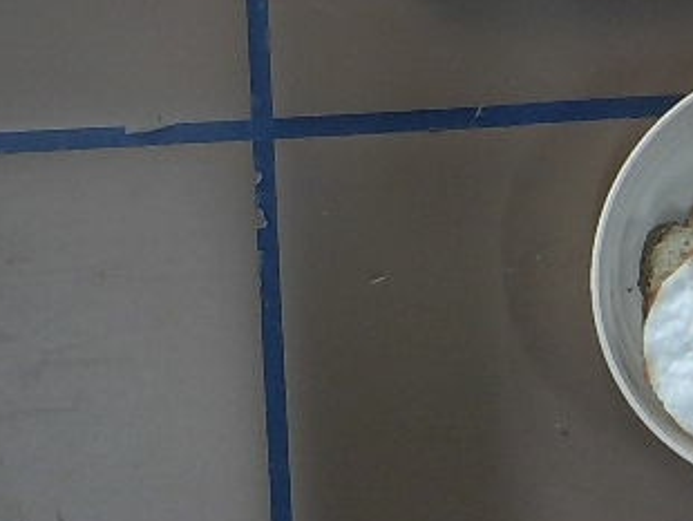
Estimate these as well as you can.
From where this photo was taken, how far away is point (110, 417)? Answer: About 19.4 in.
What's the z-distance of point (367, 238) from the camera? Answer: About 19.4 in.
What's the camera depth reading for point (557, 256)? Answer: About 19.7 in.
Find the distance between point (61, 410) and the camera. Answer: About 19.3 in.
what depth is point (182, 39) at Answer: About 18.7 in.
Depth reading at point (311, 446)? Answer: About 19.8 in.
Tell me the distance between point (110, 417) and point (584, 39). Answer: About 11.3 in.
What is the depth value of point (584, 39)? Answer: About 19.3 in.
